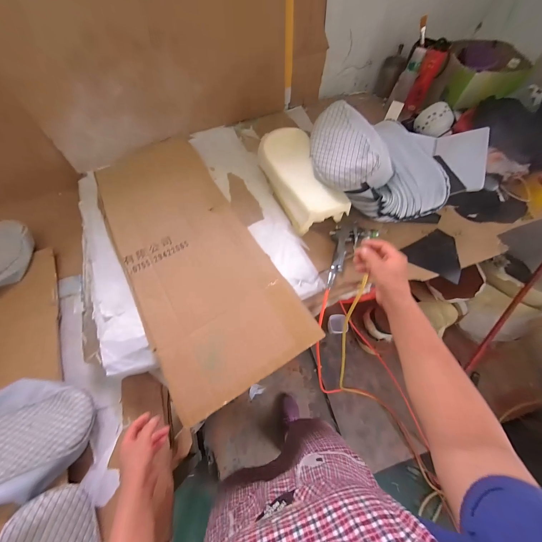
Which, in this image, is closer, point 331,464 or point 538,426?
point 331,464

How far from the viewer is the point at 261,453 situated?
1053 millimetres

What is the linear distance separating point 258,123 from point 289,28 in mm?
284

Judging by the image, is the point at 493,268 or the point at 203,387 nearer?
the point at 203,387

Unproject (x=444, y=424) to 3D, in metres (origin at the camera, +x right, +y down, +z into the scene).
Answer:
(0.238, 0.210, 0.314)

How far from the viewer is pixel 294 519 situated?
0.791 feet

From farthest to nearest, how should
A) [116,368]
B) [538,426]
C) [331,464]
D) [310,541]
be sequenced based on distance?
[538,426], [116,368], [331,464], [310,541]

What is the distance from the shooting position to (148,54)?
70.2cm

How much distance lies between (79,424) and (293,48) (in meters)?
1.272

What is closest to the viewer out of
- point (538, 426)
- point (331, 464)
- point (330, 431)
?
point (331, 464)

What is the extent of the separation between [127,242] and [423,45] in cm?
118.2

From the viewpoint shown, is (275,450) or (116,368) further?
(275,450)

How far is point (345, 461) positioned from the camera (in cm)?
52.2

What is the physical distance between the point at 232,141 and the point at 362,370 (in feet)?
4.085

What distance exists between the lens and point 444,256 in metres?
0.648

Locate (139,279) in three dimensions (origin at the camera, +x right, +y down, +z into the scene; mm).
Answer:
(-361, 22, 631)

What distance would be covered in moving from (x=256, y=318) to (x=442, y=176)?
0.598 m

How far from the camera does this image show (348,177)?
1.826 ft

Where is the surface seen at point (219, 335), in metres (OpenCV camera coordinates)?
(-0.131, 0.163, 0.584)

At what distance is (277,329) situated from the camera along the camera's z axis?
0.585 meters

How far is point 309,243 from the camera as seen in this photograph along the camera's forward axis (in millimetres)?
699

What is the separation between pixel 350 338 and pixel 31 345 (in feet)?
4.267

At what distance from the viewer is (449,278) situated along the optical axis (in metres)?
0.632
